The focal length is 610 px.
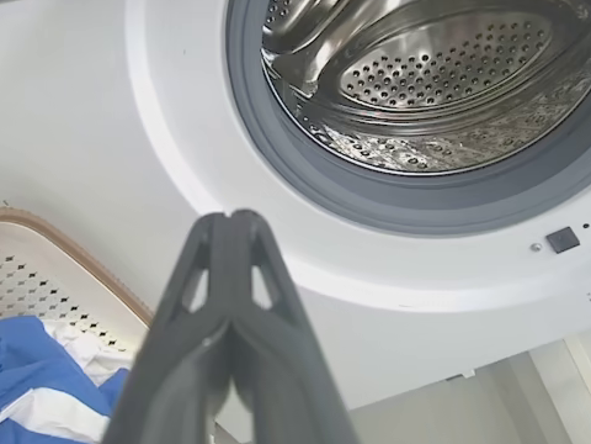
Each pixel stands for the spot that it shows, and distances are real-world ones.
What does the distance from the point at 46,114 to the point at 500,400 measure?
1.55 meters

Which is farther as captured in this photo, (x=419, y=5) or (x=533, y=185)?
(x=419, y=5)

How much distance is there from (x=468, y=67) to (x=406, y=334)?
0.42 metres

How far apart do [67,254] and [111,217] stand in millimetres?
66

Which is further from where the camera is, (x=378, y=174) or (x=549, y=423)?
(x=549, y=423)

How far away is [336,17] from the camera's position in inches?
33.08

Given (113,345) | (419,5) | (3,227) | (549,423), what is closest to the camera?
(3,227)

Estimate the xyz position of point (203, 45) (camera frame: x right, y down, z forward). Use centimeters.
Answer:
(-7.6, -14.6, 48.5)

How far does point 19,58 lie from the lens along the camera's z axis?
489 millimetres

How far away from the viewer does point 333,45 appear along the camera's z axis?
2.844 feet

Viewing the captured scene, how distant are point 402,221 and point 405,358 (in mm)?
161

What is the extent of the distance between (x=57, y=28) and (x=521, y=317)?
49.0 cm

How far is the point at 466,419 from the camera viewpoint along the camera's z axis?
1.47 m

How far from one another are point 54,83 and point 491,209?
1.311 feet

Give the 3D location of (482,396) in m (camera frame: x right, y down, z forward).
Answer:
(0.482, 0.451, 1.629)

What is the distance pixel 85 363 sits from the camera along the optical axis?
0.56 metres

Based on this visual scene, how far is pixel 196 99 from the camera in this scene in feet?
1.69

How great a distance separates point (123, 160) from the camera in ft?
1.76

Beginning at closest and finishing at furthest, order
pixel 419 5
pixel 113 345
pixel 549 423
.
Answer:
1. pixel 113 345
2. pixel 419 5
3. pixel 549 423

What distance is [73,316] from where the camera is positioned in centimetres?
57.0

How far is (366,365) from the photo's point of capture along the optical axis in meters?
0.66

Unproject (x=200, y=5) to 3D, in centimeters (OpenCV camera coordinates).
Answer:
(-7.6, -17.2, 46.7)

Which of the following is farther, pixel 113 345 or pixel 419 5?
pixel 419 5
